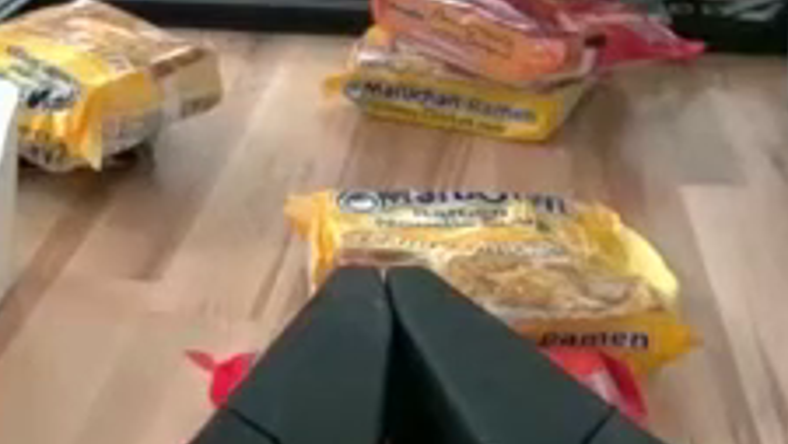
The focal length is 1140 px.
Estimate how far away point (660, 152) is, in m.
0.590
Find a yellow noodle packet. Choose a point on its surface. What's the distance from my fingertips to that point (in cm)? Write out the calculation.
Where the fingertips would meet: at (396, 323), depth: about 11.0 cm
Yellow noodle packet: at (397, 82), depth: about 61.2 cm
Forward = object depth - fingertip depth = 61.2 - 11.0 = 50.2 cm
Right of the fingertips: about 4.7 cm
Down from the fingertips: about -4.2 cm
Straight-line distance = sqrt(forward^2 + right^2 + down^2) = sqrt(50.2^2 + 4.7^2 + (-4.2)^2) = 50.6 cm
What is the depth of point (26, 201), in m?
0.542
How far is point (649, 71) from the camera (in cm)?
70.6
